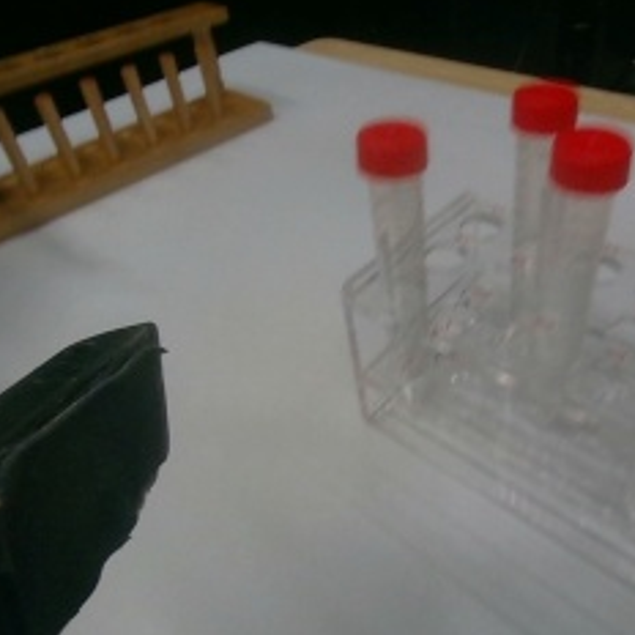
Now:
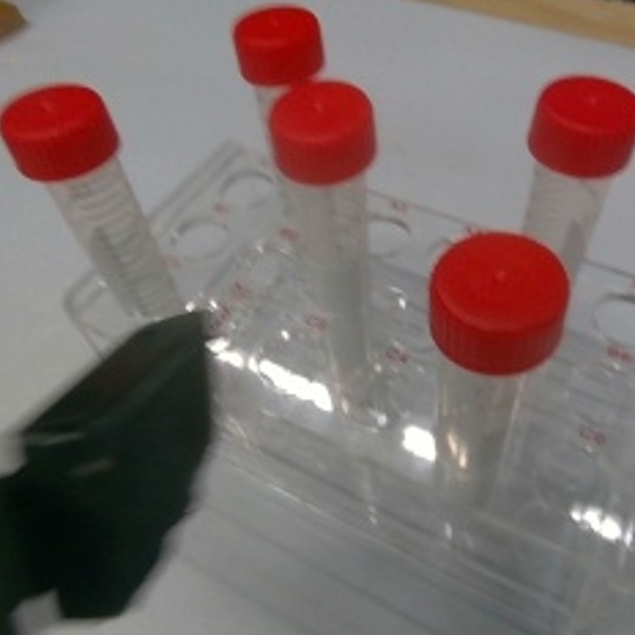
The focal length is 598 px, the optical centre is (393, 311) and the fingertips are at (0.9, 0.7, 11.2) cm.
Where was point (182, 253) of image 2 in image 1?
[431, 264]
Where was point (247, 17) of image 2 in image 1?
[523, 89]
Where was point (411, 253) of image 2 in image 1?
[621, 287]
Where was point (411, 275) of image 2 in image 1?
[610, 311]
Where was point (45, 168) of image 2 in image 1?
[380, 169]
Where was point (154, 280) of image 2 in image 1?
[409, 280]
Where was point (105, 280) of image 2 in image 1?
[382, 269]
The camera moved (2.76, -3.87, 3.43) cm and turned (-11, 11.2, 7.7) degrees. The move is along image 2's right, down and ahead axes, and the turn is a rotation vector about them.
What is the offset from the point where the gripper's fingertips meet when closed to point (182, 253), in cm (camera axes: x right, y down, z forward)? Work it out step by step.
Match in image 1: (431, 264)
Lens distortion: small
Without the rotation = (431, 264) rotated by (11, -11.2, -7.7) degrees = (298, 147)
Disparity in x = 298 − 182 = 116 px
Pixels from centre = 298 − 393 = -95 px
Depth = (focal length × move right − pixels from centre × move ahead) / disparity = (598 × 2.76 − (-95) × 3.43) / 116 = (1650.48 − (-325.85)) / 116 = 1976.33 / 116 = 17.0 cm
Right of the camera = (x − centre x) × depth / focal length = (182 − 393) × 17.0 / 598 = -6.0 cm
Down from the camera = (y − centre y) × depth / focal length = (253 − 311) × 17.0 / 598 = -1.6 cm
Offset = (right, down, depth) − fingertips = (-6.0, -1.6, 17.0) − (0.9, 0.7, 11.2) = (-6.9, -2.3, 5.8) cm
Between the fingers? no
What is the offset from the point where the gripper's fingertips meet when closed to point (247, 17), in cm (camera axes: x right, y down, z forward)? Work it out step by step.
Match in image 1: (523, 89)
Lens distortion: small
Without the rotation = (523, 89) rotated by (11, -11.2, -7.7) degrees = (370, -57)
Disparity in x = 370 − 247 = 123 px
Pixels from centre = 370 − 393 = -23 px
Depth = (focal length × move right − pixels from centre × move ahead) / disparity = (598 × 2.76 − (-23) × 3.43) / 123 = (1650.48 − (-78.89)) / 123 = 1729.37 / 123 = 14.1 cm
Right of the camera = (x − centre x) × depth / focal length = (247 − 393) × 14.1 / 598 = -3.4 cm
Down from the camera = (y − centre y) × depth / focal length = (17 − 311) × 14.1 / 598 = -6.9 cm
Offset = (right, down, depth) − fingertips = (-3.4, -6.9, 14.1) − (0.9, 0.7, 11.2) = (-4.3, -7.6, 2.9) cm
Between the fingers? no
